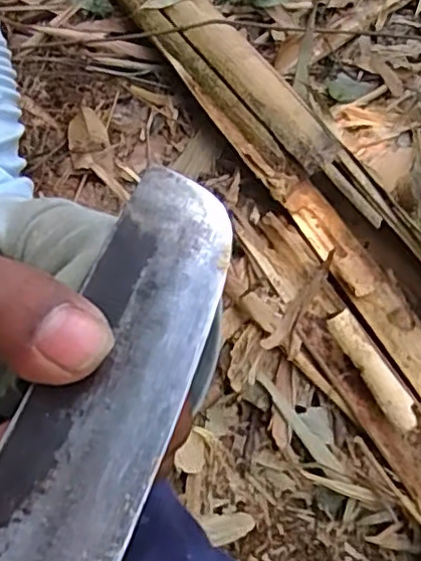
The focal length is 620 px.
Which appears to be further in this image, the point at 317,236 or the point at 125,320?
the point at 317,236

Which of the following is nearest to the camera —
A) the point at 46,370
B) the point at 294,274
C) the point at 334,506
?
the point at 46,370

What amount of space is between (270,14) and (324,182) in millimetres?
295

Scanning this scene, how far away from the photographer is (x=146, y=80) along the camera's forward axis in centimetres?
70.0

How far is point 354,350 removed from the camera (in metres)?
0.57

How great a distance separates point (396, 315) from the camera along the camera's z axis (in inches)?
23.58

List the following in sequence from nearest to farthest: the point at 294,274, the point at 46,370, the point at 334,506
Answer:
the point at 46,370 < the point at 334,506 < the point at 294,274

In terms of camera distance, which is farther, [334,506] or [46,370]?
[334,506]

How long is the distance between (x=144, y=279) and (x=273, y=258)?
46.9 cm

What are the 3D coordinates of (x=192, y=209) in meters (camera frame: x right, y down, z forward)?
(-0.005, -0.021, 0.181)

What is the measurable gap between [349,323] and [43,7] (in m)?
0.51

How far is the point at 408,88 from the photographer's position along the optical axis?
0.74 meters

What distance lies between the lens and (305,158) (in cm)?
62.3

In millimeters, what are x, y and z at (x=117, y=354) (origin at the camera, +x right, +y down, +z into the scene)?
(-23, 17, 161)

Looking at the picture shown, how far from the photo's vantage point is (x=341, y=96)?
2.402 feet

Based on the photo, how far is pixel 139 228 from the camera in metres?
0.18

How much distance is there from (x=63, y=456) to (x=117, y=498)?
16mm

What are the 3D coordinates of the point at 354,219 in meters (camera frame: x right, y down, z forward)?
(0.150, -0.065, 0.639)

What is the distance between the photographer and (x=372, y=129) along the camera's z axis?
706 millimetres

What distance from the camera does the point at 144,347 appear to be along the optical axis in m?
0.16
